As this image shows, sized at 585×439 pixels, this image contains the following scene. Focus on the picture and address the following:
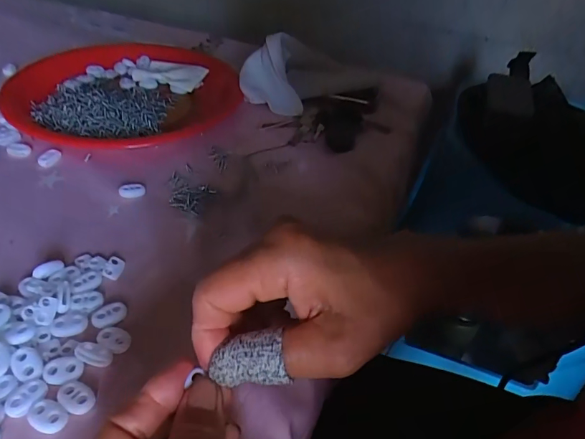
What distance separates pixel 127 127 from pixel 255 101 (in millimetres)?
151

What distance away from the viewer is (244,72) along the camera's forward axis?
514 millimetres

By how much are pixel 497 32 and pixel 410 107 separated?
366 millimetres

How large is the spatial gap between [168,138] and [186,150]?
21mm

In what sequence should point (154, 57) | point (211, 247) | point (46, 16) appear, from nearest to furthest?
point (211, 247), point (154, 57), point (46, 16)

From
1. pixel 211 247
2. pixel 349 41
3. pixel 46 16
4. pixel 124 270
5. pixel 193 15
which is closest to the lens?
pixel 124 270

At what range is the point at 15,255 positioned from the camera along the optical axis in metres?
0.325

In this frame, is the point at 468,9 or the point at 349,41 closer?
the point at 468,9

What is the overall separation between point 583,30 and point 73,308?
2.831 feet

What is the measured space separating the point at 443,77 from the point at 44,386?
0.824 metres

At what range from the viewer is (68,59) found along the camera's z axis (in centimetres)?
52.9

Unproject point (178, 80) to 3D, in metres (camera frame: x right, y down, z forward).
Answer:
(-0.141, -0.171, 0.529)

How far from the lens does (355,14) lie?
953 millimetres

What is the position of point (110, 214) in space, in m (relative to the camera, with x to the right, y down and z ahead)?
(-0.157, -0.004, 0.371)

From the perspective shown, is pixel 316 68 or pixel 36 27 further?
pixel 36 27

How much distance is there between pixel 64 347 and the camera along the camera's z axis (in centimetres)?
27.1

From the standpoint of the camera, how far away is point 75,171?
404 millimetres

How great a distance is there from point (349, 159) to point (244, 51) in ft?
1.250

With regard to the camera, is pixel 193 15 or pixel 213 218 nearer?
pixel 213 218

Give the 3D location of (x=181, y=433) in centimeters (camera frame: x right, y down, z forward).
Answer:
(-4.6, 8.8, 17.8)

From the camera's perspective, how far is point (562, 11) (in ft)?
2.424

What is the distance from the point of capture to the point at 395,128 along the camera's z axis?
0.524 metres

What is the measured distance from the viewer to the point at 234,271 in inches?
7.71
